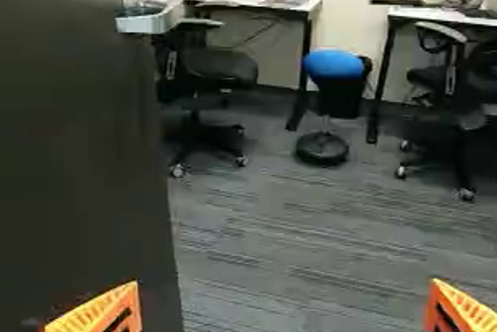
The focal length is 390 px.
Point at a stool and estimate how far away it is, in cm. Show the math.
Position in the image: (340, 73)
Opposite edges: (311, 162), (341, 51)
Size in pixels = √((341 - 311)² + (162 - 51)²) = 115 px
True size ≈ 61.6 cm
Distance from the camera = focal length · true size / size in pixels = 390 · 61.6 / 115 = 208.9 cm
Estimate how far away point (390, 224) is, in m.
1.826
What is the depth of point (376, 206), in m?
1.947
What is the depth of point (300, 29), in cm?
285.4
